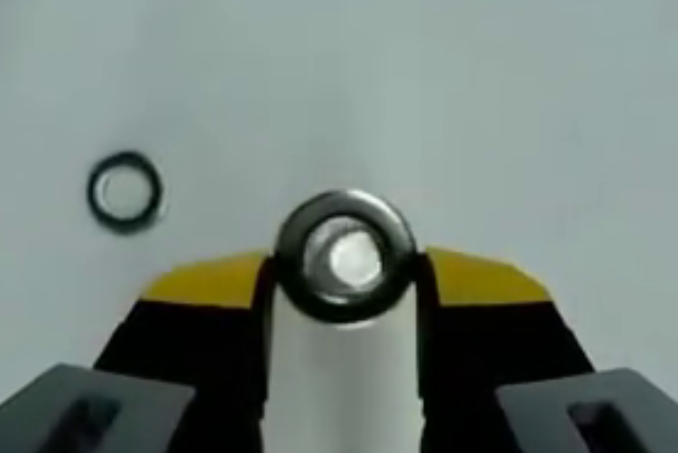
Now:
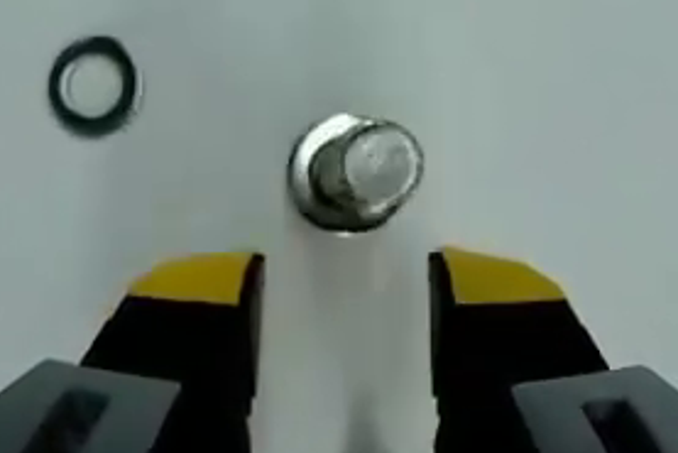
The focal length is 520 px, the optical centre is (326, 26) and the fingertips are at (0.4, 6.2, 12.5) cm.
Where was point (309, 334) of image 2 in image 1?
[307, 381]
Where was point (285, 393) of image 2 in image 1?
[282, 438]
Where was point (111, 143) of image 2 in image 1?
[141, 239]
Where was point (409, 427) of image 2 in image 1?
out of view
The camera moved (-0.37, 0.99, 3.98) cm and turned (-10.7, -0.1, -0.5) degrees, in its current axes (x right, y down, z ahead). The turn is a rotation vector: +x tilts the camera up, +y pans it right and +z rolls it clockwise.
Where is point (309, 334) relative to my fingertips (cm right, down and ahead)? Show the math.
Match in image 1: (307, 381)
Lens distortion: too large to triangulate
Depth by eye ≈ 14.5 cm
Right of the camera ≈ -0.5 cm
Down from the camera ≈ 9.8 cm
From the fingertips = (right, down, depth) − fingertips = (-0.5, 9.8, 14.5) − (0.4, 6.2, 12.5) = (-0.9, 3.6, 2.0) cm
Between the fingers? no
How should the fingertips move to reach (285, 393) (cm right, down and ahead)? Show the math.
Match in image 1: (282, 438)
Lens distortion: too large to triangulate
Depth by eye ≈ 13.7 cm
Right of the camera ≈ -1.3 cm
Down from the camera ≈ 11.8 cm
From the fingertips = (right, down, depth) − fingertips = (-1.3, 11.8, 13.7) − (0.4, 6.2, 12.5) = (-1.7, 5.6, 1.2) cm
Between the fingers? no
